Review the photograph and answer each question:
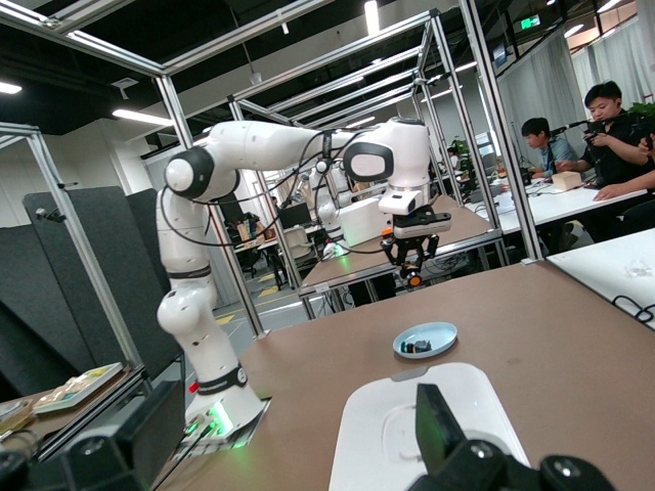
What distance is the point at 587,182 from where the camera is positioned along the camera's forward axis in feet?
8.208

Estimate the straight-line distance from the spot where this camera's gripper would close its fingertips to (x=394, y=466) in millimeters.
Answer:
401

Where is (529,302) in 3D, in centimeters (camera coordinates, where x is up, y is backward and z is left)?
(-16.4, -117.0, -59.3)

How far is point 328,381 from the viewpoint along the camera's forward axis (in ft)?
3.688

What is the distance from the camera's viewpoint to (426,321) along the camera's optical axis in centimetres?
128.8

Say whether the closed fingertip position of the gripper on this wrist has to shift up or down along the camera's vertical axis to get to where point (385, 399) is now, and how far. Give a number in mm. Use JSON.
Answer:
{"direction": "down", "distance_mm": 190}

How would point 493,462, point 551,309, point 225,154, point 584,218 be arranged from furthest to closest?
point 584,218, point 551,309, point 225,154, point 493,462

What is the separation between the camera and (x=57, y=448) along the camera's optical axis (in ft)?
4.215

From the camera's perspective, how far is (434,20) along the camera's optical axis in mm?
2006

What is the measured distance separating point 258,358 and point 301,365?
26.4cm

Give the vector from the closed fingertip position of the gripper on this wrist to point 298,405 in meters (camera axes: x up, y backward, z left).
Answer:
(-0.360, -0.882, 0.073)

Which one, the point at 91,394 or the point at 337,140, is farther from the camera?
the point at 91,394

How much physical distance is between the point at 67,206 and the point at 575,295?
190.8 centimetres

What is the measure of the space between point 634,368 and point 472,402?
0.416 m

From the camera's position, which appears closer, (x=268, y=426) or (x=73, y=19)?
(x=268, y=426)

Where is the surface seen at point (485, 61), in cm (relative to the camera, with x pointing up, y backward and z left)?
(65.2, -138.1, -54.7)

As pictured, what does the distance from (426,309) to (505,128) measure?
2.320ft

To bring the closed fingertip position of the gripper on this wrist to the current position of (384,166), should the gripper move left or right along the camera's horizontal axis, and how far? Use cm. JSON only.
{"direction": "right", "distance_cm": 11.7}

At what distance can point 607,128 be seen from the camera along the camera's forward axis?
100.34 inches

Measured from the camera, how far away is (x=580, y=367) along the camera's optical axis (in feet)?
2.626

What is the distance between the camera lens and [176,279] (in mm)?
957

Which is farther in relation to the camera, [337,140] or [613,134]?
[613,134]

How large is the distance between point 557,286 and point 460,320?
316 mm

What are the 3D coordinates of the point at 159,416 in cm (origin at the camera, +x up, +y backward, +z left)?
(-5.5, -12.8, 5.6)

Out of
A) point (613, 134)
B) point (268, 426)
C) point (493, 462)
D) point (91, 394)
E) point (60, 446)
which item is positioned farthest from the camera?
point (613, 134)

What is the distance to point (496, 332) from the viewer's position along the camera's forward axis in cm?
105.7

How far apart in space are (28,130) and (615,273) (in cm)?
213.9
